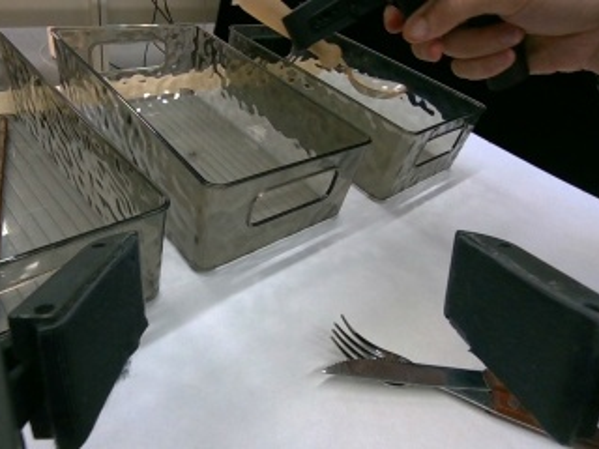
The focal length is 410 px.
Query: does the camera sit more than 600 millimetres from the spot at x=60, y=208
Yes or no?
Result: no
Query: in the picture how much farther away the spot at x=14, y=70 is than the spot at x=231, y=373
(Unit: mm) Answer in a sentence.
Result: The difference in camera distance, the spot at x=14, y=70 minus the spot at x=231, y=373, is 88 millimetres.
Query: What's the as-the-crow-flies distance from the spot at x=246, y=113 to the spot at x=517, y=30 (mm)? Answer in a sentence.
Result: The actual distance between the spot at x=246, y=113 and the spot at x=517, y=30 is close to 255 millimetres.
Query: What's the distance from my viewpoint to the spot at x=307, y=219 (mm)? Answer in a sentence.
Result: The spot at x=307, y=219 lies at roughly 329 millimetres from the camera.
Query: Now determine: the spot at x=513, y=217 or the spot at x=517, y=30, which is farther from the camera? Answer in a sentence.
Result: Of the spot at x=513, y=217 and the spot at x=517, y=30, the more remote from the camera is the spot at x=513, y=217.
Query: Depth of the spot at x=246, y=113 from the viewer (mm)? Answer in a sentence.
Result: From the viewpoint of this photo, the spot at x=246, y=113 is 422 millimetres away.
